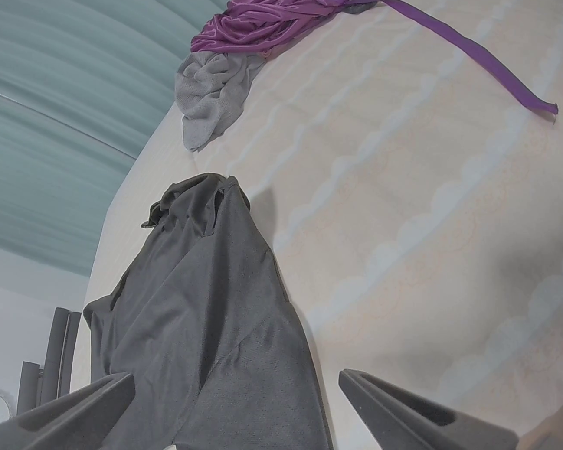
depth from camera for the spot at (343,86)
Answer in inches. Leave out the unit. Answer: 9.1
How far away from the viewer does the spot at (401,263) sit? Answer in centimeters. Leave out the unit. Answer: 12.6
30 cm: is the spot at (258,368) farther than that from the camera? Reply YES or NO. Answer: NO
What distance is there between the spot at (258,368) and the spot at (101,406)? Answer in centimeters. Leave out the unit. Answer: 10.9
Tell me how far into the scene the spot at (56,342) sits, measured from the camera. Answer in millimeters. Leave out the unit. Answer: 1194
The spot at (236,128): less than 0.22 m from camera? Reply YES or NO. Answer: NO
